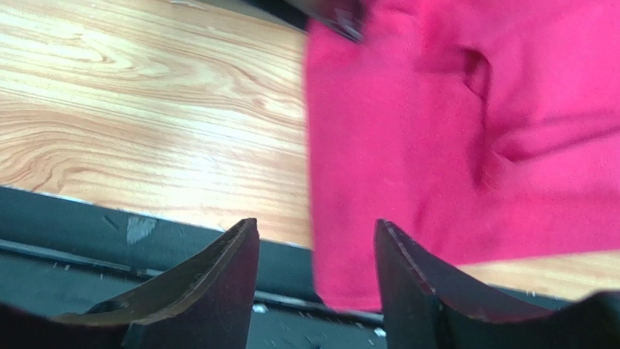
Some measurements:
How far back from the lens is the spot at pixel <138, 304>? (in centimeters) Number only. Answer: 7.7
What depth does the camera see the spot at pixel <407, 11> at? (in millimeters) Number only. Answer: 220
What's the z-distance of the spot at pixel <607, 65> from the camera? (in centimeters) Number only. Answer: 21.9
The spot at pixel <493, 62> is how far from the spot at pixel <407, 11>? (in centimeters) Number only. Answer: 5.4
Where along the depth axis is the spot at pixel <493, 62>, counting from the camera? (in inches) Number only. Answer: 8.7
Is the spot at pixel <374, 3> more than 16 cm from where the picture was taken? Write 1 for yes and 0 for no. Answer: 1
